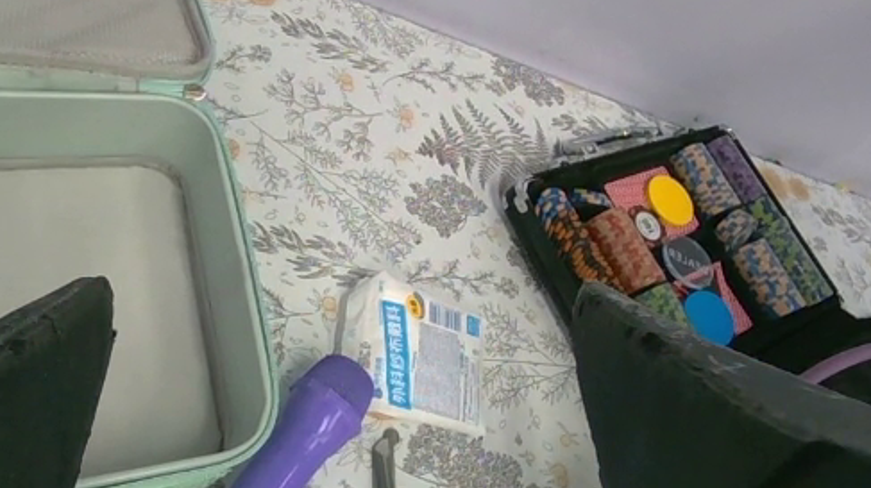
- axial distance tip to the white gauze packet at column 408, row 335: 7.2 inches
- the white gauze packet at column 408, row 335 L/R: Right
